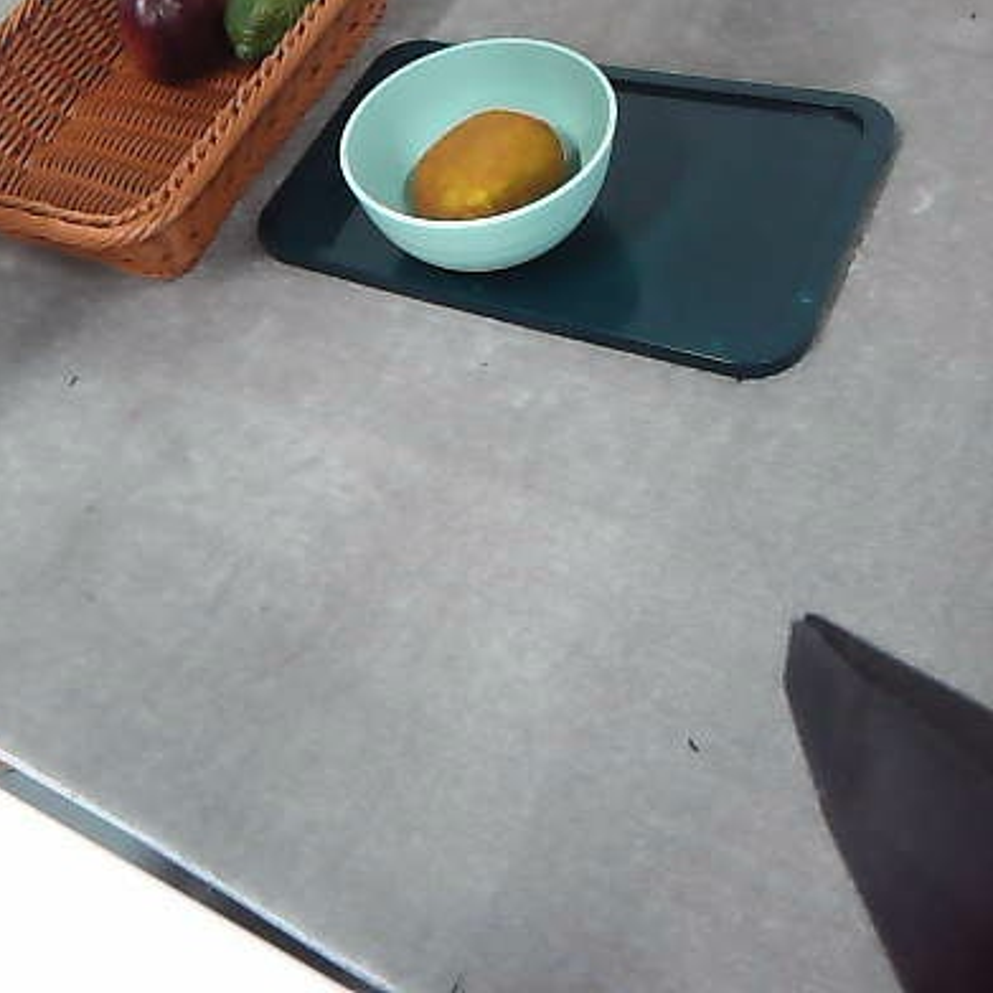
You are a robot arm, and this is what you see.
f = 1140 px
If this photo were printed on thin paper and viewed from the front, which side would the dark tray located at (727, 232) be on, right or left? Right.
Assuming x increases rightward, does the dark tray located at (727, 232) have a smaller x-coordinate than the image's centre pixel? No.
